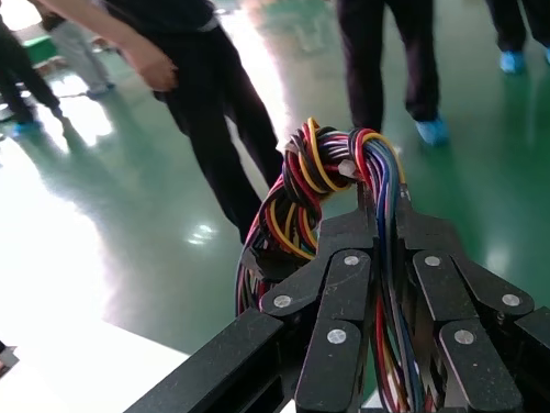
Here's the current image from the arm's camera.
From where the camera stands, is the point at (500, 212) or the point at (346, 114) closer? point at (500, 212)
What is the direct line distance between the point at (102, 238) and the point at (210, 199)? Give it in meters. 0.58
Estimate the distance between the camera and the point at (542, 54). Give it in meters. 2.41
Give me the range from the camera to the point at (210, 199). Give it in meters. 2.46
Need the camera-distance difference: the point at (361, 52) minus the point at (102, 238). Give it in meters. -0.74
